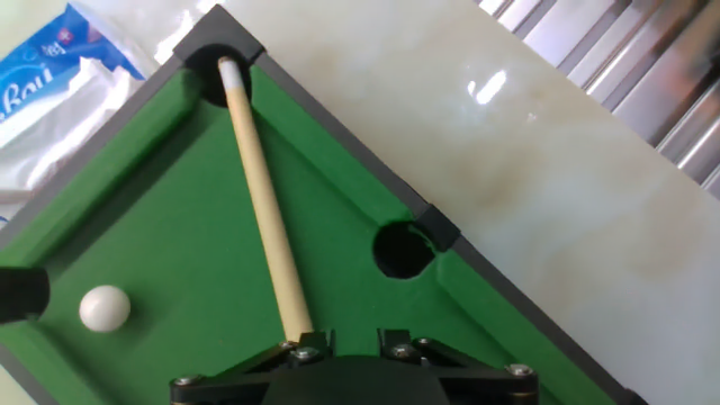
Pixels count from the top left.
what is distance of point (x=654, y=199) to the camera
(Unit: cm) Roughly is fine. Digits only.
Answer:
35
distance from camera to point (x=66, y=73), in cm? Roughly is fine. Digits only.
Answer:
32
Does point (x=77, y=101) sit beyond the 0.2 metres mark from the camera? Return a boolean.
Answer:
true
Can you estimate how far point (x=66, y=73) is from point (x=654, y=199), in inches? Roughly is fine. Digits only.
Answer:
15
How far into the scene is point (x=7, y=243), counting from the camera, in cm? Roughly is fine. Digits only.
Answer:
29
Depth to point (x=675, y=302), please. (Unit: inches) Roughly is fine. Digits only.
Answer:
13
